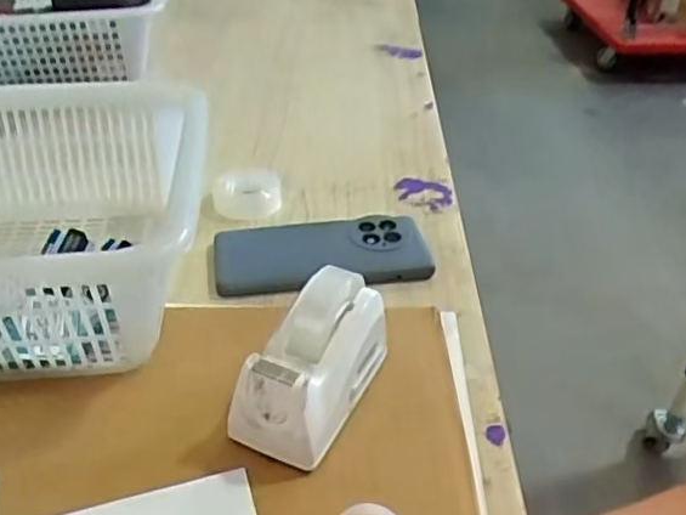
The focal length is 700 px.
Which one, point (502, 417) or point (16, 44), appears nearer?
point (502, 417)

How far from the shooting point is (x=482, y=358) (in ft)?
1.517

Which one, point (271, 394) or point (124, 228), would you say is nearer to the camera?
point (271, 394)

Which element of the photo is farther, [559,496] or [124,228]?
[559,496]

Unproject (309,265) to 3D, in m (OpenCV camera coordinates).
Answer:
(-0.026, 0.006, 0.525)

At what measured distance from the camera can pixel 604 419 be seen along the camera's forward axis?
5.450 feet

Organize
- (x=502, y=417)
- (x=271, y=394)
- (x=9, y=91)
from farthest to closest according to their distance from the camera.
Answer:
1. (x=9, y=91)
2. (x=502, y=417)
3. (x=271, y=394)

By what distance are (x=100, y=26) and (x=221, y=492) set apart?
22.94 inches

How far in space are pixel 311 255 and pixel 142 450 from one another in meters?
0.201

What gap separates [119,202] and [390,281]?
0.812ft

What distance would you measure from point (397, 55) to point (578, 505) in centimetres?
78.4

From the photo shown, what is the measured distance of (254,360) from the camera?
0.367m

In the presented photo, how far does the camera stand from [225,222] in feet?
1.952

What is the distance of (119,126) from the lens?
0.574 m

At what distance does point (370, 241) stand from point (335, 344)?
16.6 centimetres

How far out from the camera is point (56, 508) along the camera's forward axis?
0.360 m

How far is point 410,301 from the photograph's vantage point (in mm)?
508

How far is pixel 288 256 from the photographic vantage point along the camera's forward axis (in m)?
0.530

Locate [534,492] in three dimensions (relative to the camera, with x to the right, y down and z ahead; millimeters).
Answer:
(319, 392, 1172)

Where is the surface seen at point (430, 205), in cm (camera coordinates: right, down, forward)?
(7.7, -4.6, 62.0)

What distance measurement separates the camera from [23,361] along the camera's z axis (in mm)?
414

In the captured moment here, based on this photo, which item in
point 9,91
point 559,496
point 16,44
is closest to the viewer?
point 9,91

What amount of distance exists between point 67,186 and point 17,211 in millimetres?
49
